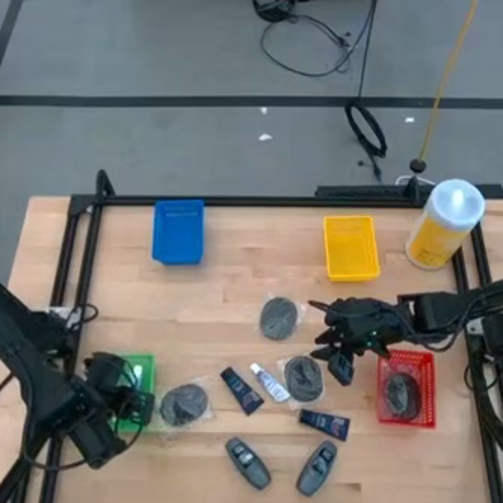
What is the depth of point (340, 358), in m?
0.829
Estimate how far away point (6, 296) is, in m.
0.794
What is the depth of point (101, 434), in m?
0.737
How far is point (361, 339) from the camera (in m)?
0.853
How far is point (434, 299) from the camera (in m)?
0.792
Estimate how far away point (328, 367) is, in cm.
82.5
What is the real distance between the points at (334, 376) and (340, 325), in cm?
9.1
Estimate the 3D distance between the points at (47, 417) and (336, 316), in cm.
47.4
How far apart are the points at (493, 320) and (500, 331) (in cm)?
2.5
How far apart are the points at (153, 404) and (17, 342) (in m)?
0.267
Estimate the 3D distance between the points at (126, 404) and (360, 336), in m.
0.431
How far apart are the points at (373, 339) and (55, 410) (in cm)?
52.0
